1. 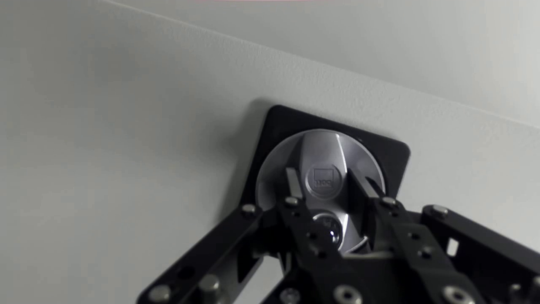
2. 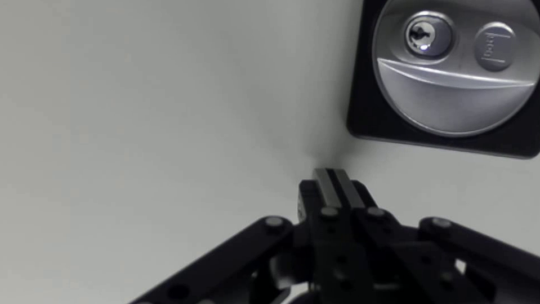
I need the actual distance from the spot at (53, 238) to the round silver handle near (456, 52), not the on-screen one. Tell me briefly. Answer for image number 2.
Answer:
About 208 millimeters, straight-line.
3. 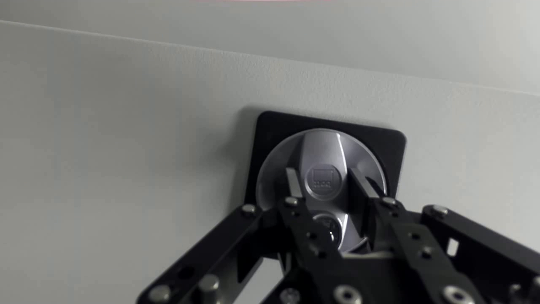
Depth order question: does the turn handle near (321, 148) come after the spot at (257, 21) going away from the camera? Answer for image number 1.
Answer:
No
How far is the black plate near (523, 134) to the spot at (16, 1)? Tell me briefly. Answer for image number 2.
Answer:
Roughly 237 millimeters in a straight line.
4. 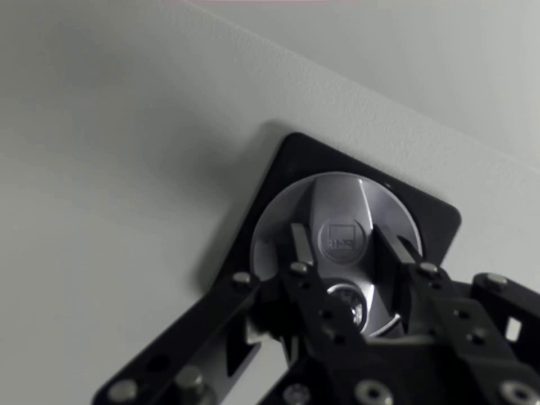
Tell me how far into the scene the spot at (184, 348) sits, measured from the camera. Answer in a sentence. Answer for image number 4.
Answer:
It's 90 millimeters away.
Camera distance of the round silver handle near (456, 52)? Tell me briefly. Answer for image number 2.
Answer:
Approximately 167 millimeters.
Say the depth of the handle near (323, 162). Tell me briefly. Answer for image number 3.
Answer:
Depth: 180 millimeters.
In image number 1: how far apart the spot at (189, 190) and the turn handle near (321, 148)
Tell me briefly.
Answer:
roughly 96 millimeters
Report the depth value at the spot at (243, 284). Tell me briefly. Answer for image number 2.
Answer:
Roughly 101 millimeters.
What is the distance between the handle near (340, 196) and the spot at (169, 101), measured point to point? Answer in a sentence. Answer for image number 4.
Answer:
My estimate is 115 millimeters.
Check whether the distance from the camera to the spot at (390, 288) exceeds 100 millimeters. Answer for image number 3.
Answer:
No
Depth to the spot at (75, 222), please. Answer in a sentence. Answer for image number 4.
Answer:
I'd estimate 230 millimeters.
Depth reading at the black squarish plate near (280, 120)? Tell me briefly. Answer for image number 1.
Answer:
Estimated at 186 millimeters.
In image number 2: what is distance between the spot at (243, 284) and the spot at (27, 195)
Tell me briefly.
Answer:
Somewhere around 140 millimeters.
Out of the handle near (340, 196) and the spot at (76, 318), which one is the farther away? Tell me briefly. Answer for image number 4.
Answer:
The spot at (76, 318), by depth.
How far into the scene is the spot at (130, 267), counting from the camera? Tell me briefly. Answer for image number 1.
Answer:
Around 204 millimeters.
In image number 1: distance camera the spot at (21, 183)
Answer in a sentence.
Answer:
It's roughly 193 millimeters from the lens.
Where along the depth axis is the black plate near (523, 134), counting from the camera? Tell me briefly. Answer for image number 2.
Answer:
Close to 180 millimeters.
